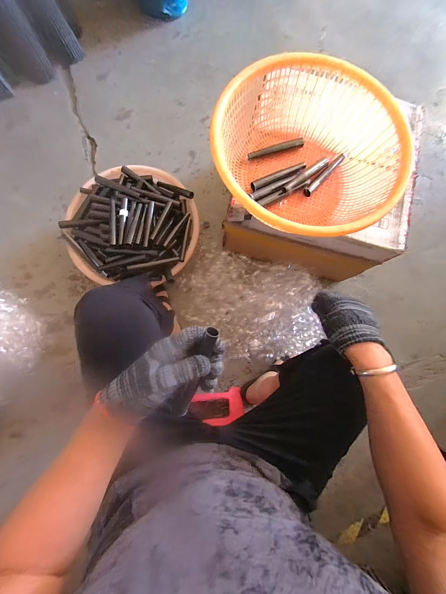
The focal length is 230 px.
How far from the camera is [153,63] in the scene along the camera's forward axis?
93.9 cm

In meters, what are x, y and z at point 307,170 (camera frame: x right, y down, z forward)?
(0.206, -0.308, 0.557)

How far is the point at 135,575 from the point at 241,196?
50.2 centimetres

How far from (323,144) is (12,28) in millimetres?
1153

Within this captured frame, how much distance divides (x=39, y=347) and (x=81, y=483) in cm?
61.9

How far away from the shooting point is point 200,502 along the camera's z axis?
0.24 m

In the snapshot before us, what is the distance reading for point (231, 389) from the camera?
2.507 ft

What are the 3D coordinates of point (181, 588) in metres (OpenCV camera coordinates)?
(-0.030, 0.212, 0.167)

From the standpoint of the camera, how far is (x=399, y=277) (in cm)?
87.1

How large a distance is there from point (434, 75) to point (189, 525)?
5.630 ft

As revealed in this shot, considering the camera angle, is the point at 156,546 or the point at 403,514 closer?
the point at 156,546

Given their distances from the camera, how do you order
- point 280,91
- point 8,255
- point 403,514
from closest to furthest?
1. point 403,514
2. point 280,91
3. point 8,255

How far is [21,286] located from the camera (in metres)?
0.78

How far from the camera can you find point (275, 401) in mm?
456

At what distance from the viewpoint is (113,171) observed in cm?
73.2

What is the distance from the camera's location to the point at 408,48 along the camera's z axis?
102.2 cm

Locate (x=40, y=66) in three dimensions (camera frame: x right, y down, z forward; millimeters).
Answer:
(-688, -870, 863)

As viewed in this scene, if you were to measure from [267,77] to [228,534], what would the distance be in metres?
0.77

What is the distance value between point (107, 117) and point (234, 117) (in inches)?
26.08

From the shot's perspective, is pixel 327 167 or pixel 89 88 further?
pixel 89 88

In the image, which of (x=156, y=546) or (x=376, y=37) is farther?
(x=376, y=37)

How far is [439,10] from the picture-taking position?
3.302ft

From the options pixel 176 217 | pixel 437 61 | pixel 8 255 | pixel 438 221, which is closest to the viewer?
pixel 176 217
